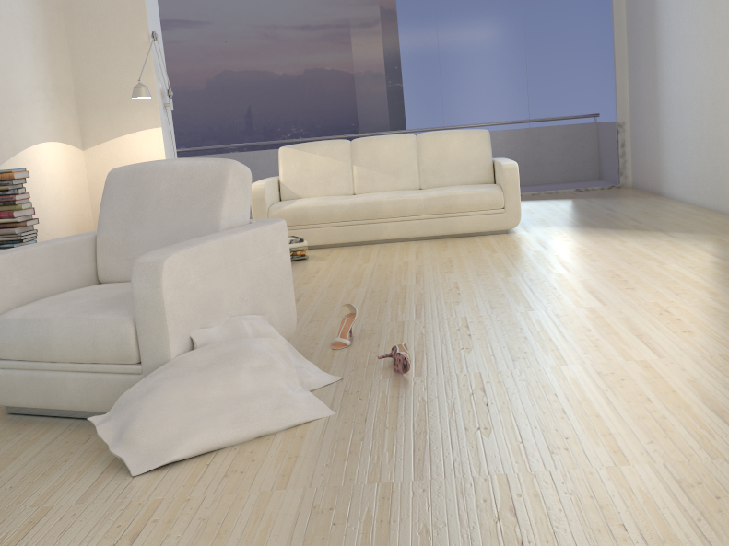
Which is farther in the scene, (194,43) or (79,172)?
(194,43)

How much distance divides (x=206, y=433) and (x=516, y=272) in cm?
281

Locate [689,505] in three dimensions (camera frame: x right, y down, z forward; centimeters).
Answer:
(75, 53, 185)

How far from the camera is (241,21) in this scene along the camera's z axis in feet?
47.2

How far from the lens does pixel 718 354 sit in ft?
9.61

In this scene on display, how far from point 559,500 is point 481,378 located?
3.24 feet

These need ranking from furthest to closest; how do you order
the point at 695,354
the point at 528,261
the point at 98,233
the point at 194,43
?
the point at 194,43, the point at 528,261, the point at 98,233, the point at 695,354

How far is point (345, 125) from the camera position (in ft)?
52.1

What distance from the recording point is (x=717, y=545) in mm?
1671

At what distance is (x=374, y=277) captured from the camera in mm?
5121

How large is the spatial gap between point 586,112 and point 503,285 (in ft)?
18.2

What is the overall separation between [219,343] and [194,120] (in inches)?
470

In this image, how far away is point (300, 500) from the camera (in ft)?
6.84

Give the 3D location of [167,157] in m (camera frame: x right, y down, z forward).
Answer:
(-1.72, -1.01, 7.21)

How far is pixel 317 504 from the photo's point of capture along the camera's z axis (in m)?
2.05

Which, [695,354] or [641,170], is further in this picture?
[641,170]

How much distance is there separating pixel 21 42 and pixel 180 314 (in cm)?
445

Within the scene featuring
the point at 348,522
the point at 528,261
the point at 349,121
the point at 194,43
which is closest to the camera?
the point at 348,522

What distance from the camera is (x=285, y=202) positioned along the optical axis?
269 inches

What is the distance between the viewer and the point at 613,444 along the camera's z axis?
7.32 feet

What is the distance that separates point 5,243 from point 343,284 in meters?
2.10

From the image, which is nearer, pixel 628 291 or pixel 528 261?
pixel 628 291

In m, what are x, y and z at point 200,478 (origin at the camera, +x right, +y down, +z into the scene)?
(-0.45, 0.57, 2.29)
